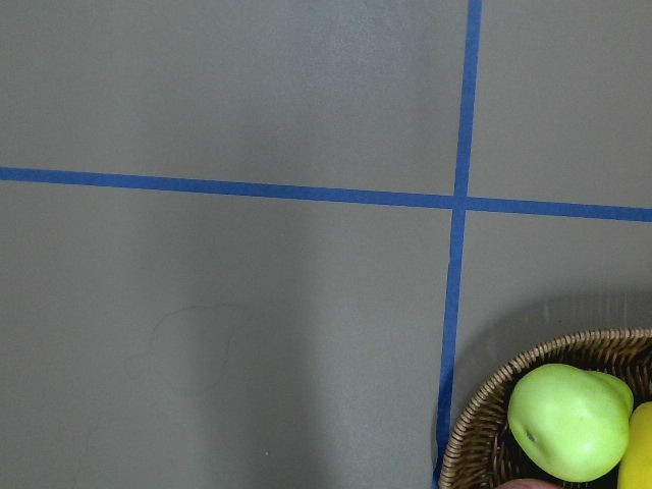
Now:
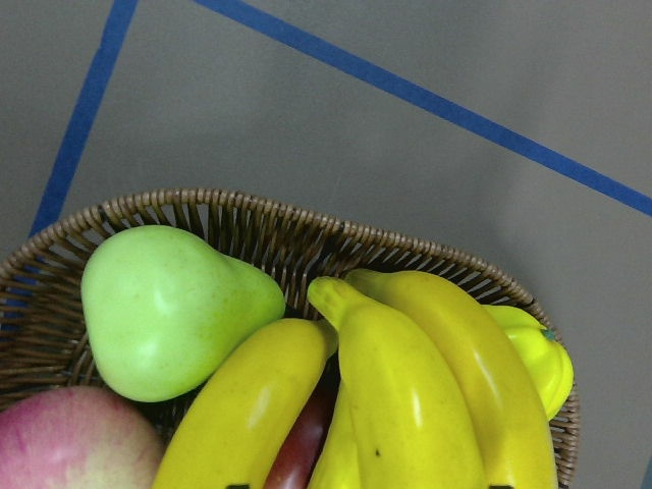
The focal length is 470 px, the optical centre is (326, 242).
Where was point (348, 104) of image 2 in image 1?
[617, 238]
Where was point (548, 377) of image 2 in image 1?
out of view
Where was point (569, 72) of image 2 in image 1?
out of view
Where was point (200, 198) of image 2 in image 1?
[568, 341]
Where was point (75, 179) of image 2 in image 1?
[457, 344]
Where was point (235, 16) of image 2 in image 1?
[526, 210]
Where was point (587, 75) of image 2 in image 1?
out of view
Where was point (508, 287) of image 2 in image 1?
out of view
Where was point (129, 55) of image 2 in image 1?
[469, 257]
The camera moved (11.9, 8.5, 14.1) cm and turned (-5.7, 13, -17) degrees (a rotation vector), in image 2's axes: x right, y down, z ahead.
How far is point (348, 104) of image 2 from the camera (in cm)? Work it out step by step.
In image 1: (617, 238)
Lens distortion: small
Without the rotation = (617, 238) rotated by (5.7, -13, 17) degrees = (483, 256)
Parallax in y = 256 - 104 = 152 px
Pixels from centre = 256 - 242 = 14 px
Depth = (focal length × move down - pixels from centre × move ahead) / parallax = (470 × 8.5 - 14 × 14.1) / 152 = (3995 - 197.4) / 152 = 3797.6 / 152 = 25.0 cm
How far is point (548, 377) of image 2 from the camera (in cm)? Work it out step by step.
In image 1: out of view, so can't triangulate
Depth by eye ≈ 20.1 cm
